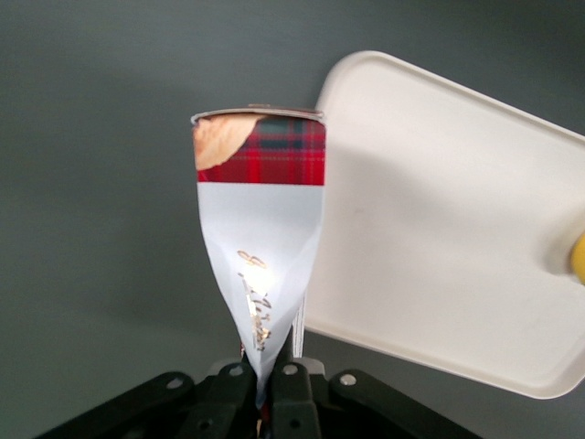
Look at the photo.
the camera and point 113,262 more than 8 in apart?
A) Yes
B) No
A
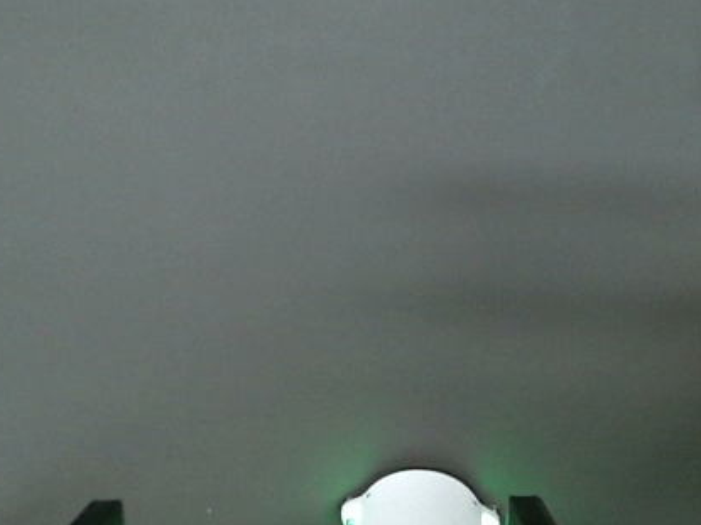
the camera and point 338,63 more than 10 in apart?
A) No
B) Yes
B
